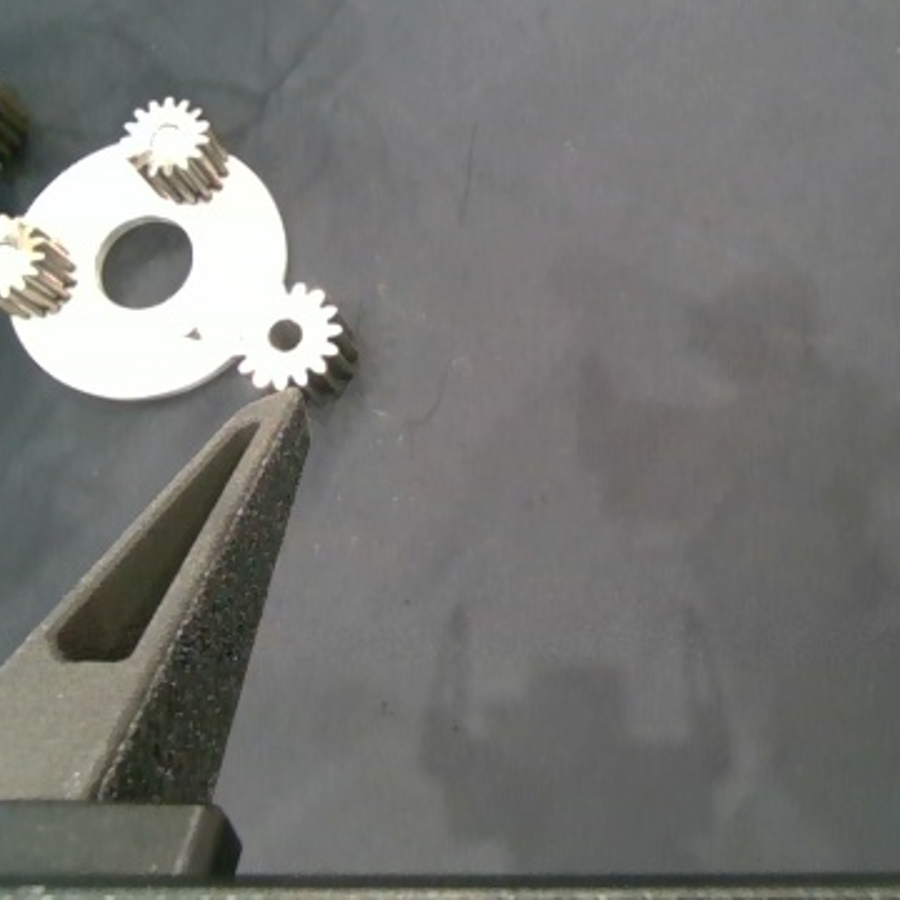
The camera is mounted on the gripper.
(1) Nudge the silver flared-tooth larger gear located at (171, 141) a little leftward in the picture: are the smaller gear located at (16, 271) and the silver flared-tooth larger gear located at (171, 141) then further apart or closer together?
1) closer together
2) further apart
Solution: 1
(2) If the image were spun half a turn in its own plane, would the silver flared-tooth larger gear located at (171, 141) lie to the left or right of the smaller gear located at (16, 271)?
1) left
2) right
Solution: 1
